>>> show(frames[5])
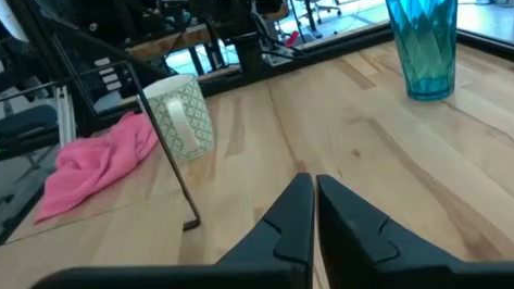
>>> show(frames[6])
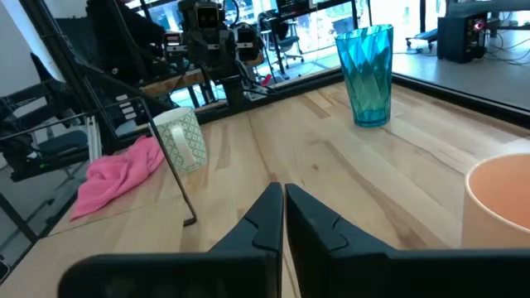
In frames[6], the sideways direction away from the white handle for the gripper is right.
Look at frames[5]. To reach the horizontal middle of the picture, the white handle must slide right.
